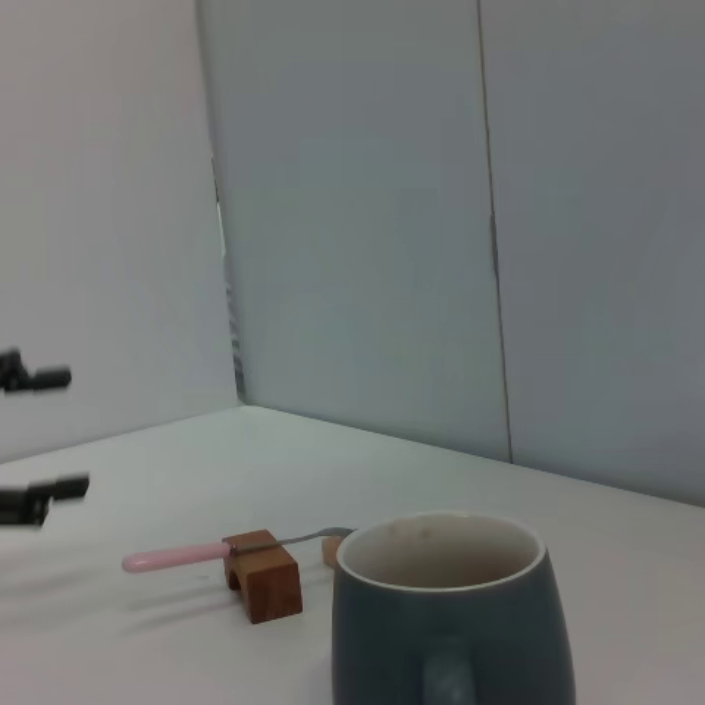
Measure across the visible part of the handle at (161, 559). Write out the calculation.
Real size ≈ 6.3 cm
Edge pixels: (122, 565), (231, 550)
Size in the image = √((231 - 122)² + (565 - 550)²) = 110 px
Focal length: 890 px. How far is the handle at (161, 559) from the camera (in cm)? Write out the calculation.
Depth = focal length × real size / size in the image = 890 × 6.3 / 110 = 51.0 cm
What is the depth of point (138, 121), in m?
0.97
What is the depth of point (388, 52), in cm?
76.4
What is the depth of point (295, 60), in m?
0.87
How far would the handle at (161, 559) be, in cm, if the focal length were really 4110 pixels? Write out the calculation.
Depth = focal length × real size / size in the image = 4110 × 6.3 / 110 = 235.4 cm
